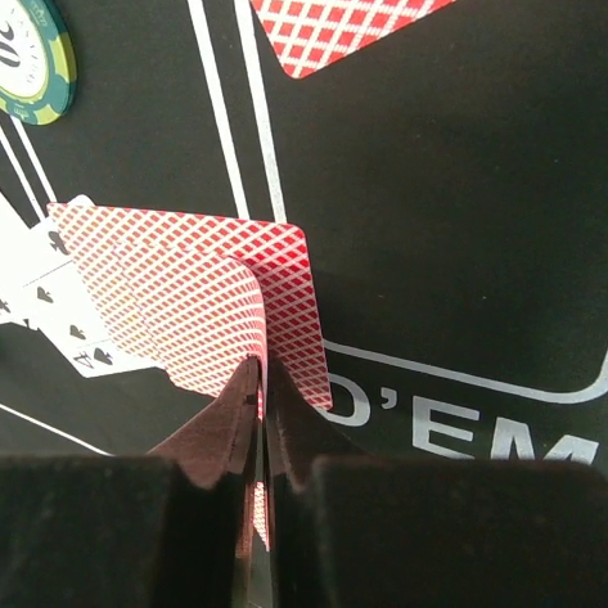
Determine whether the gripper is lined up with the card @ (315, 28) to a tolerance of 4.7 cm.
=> No.
